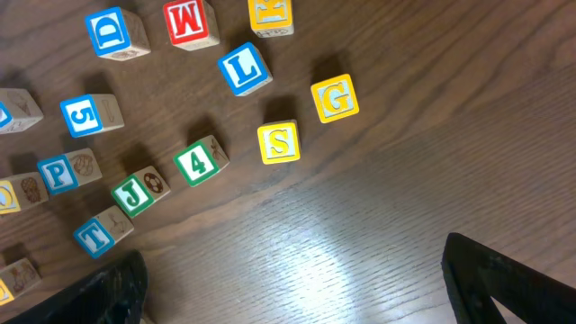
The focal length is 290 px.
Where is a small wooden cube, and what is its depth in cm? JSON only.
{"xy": [21, 112], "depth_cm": 25.1}
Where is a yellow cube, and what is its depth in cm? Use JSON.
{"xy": [333, 91], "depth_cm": 21.6}
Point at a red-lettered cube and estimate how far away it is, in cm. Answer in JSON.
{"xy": [194, 40], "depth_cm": 21.8}
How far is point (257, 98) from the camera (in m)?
0.252
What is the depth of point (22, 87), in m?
0.267
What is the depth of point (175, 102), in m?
0.258
